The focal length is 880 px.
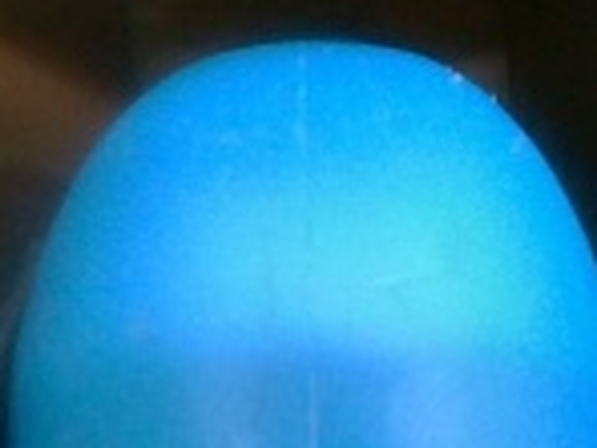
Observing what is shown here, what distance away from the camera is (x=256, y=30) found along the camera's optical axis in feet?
0.689

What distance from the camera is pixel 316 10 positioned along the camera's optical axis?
20.9cm

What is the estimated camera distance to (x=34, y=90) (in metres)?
0.144

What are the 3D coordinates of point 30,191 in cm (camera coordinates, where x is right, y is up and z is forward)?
(-4.3, 0.5, 13.6)

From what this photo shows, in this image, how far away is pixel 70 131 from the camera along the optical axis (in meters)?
0.159

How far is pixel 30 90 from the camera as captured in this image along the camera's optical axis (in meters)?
0.142

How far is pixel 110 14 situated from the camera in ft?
0.644

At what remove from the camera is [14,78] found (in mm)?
135

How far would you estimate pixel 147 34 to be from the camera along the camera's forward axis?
0.210 metres

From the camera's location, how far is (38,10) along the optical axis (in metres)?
0.150
